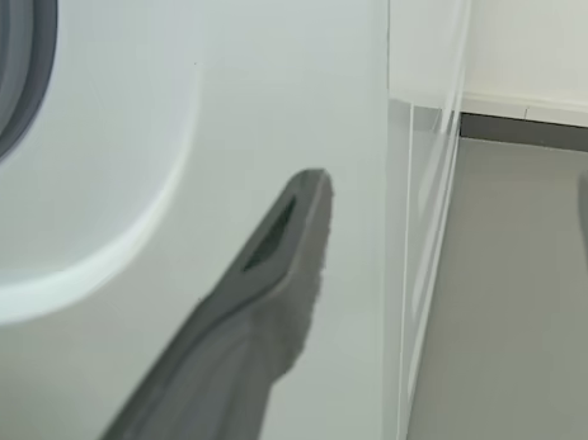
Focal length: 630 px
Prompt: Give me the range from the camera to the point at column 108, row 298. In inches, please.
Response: Roughly 13.6 in

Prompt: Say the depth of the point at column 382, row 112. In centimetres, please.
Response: Roughly 22.3 cm

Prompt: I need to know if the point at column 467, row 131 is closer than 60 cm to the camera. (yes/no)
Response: No

